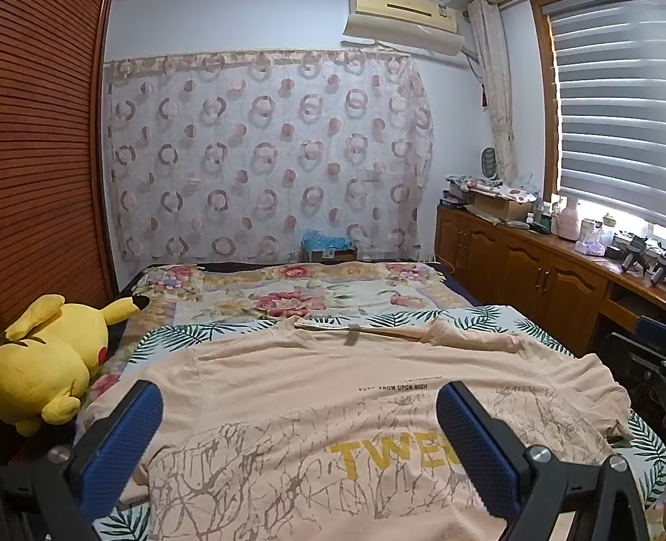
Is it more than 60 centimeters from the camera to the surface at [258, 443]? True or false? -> false
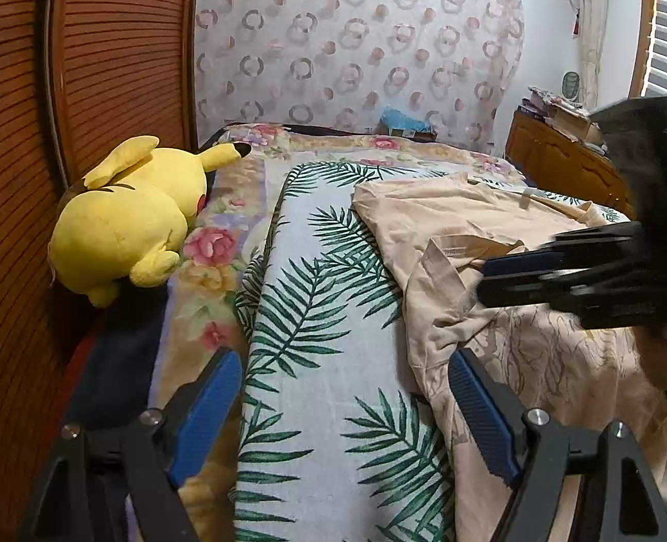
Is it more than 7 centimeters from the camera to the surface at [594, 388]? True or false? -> true
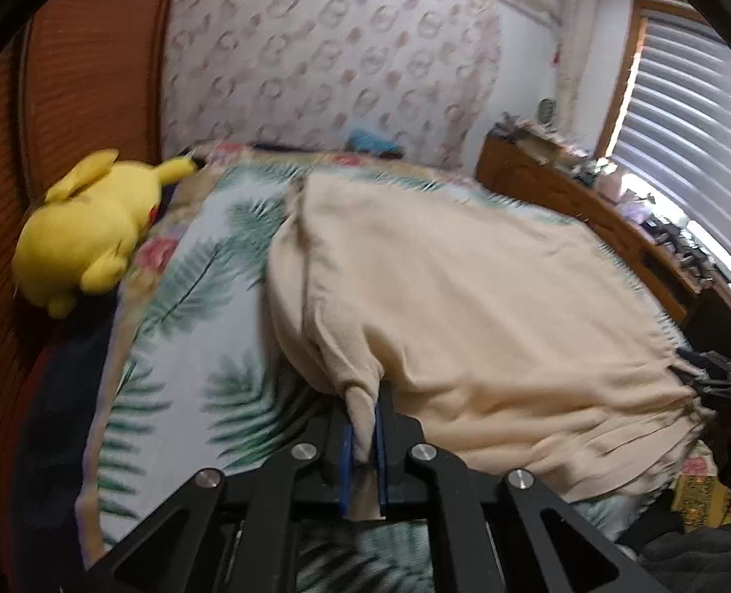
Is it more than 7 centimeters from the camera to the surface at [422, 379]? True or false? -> true
